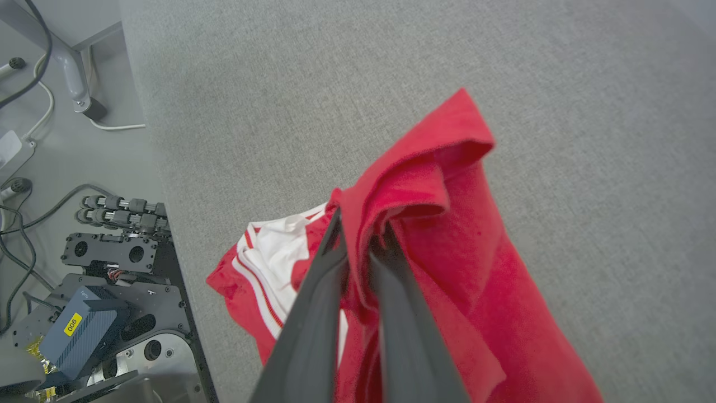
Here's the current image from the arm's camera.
> Please determine whether point (570, 52) is closer to the camera than point (597, 367).
No.
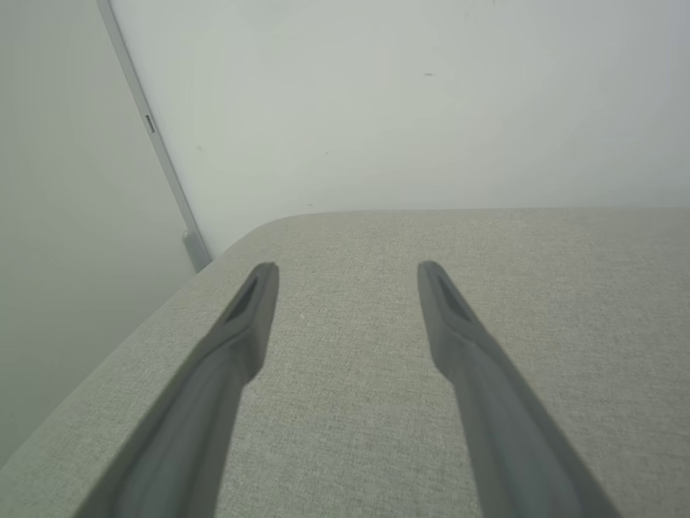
> Please determine whether point (26, 178) is closer to the camera than point (688, 297).
No.
